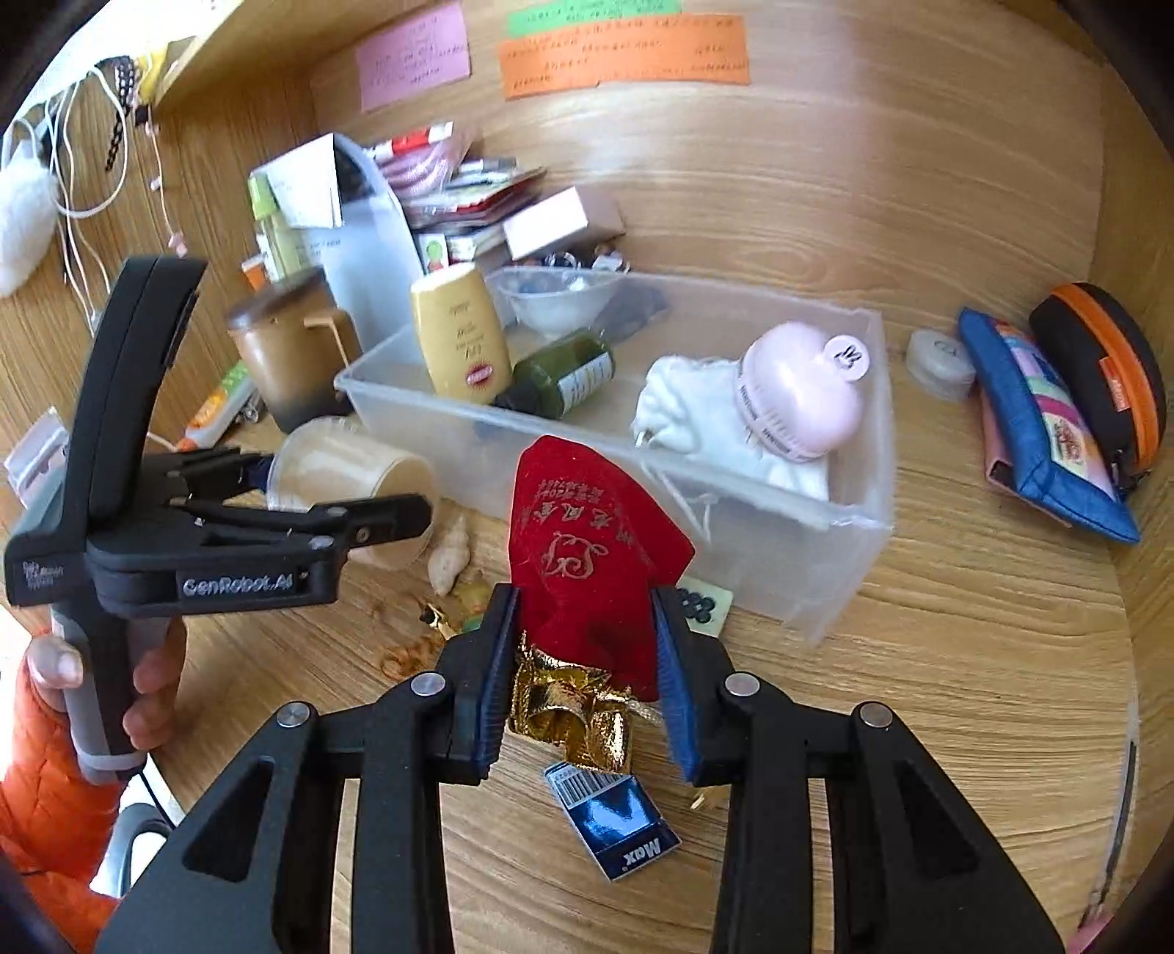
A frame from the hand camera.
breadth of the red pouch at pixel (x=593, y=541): 1.7 inches
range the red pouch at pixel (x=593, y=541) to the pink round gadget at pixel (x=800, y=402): 4.5 inches
